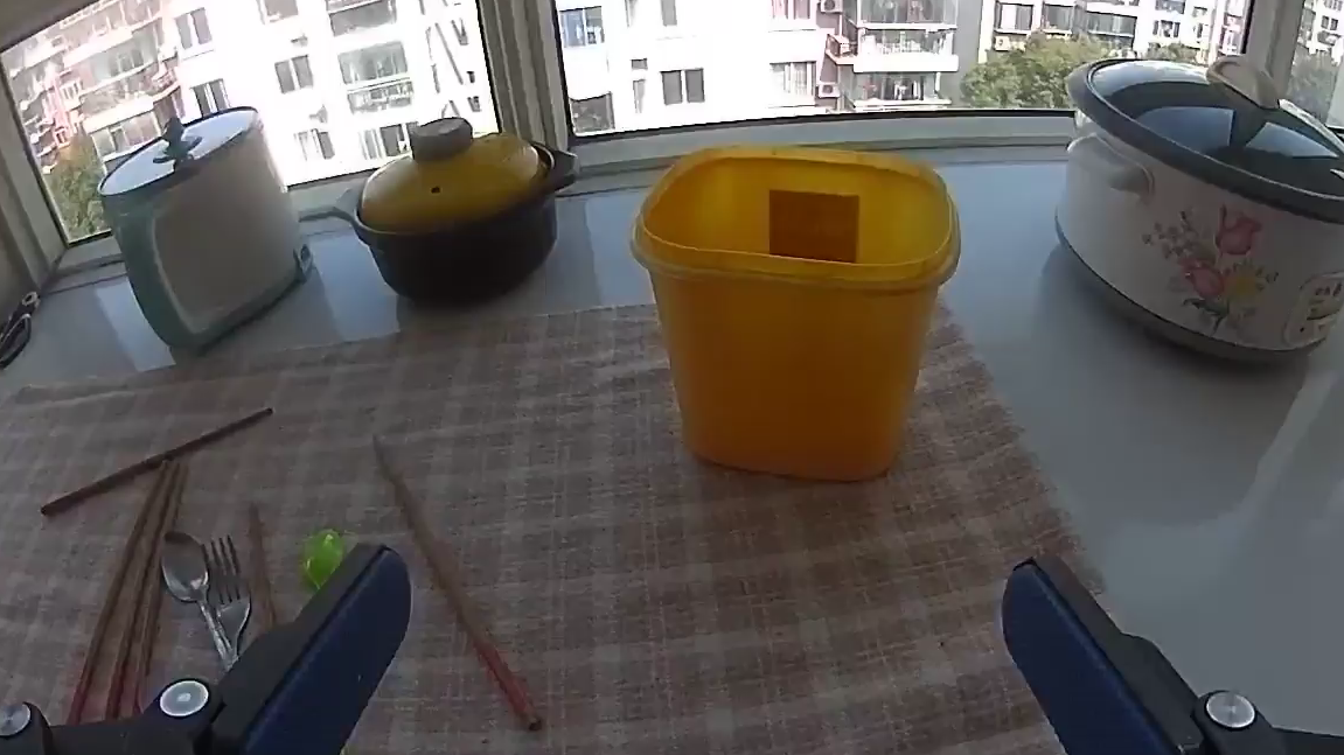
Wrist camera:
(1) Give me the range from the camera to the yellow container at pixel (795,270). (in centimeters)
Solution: 28cm
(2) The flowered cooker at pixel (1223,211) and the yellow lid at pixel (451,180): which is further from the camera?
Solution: the yellow lid
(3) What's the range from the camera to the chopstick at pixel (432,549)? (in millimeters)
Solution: 346mm
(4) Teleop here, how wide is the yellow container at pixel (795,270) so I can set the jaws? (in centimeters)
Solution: 12cm
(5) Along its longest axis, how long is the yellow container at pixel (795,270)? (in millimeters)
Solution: 170mm
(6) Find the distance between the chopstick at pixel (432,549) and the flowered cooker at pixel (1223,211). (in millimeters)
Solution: 495mm
